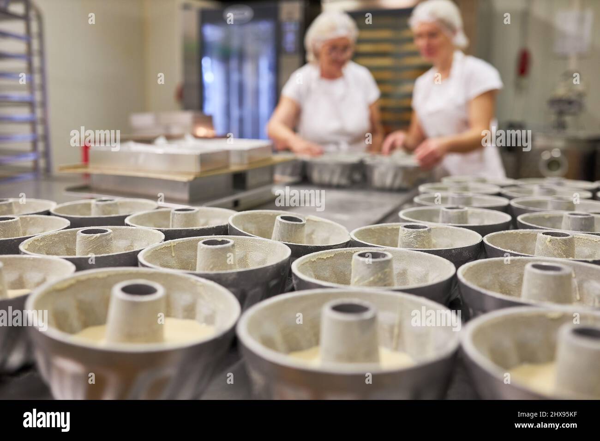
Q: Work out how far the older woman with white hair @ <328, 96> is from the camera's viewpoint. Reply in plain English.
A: About 3.5m from the camera.
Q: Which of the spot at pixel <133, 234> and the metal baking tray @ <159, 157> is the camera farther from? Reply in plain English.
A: I think the metal baking tray @ <159, 157>.
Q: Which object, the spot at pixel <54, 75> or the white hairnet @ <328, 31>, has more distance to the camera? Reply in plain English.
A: I think the spot at pixel <54, 75>.
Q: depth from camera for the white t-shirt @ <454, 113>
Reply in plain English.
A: Somewhere near 3.2m.
